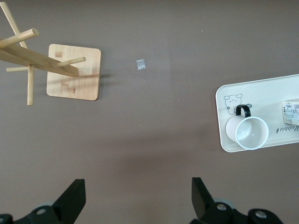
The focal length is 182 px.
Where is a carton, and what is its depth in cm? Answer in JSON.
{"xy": [290, 112], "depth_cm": 54.6}
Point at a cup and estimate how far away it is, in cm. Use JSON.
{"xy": [246, 132], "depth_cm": 58.3}
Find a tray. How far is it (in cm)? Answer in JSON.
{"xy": [224, 121], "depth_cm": 57.9}
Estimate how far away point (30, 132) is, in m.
0.582
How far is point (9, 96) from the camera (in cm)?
57.1
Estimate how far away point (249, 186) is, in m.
0.602
